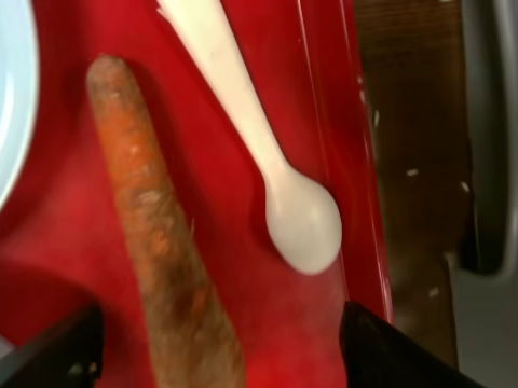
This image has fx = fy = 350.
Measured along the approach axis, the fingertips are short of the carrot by 18 millimeters.
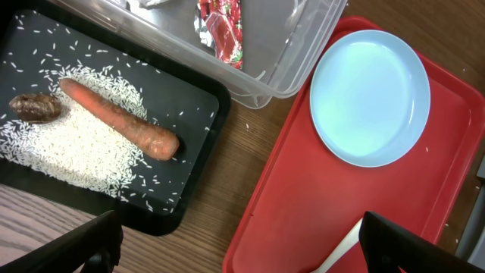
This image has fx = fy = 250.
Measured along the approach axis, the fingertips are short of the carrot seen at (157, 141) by 165 millimeters.
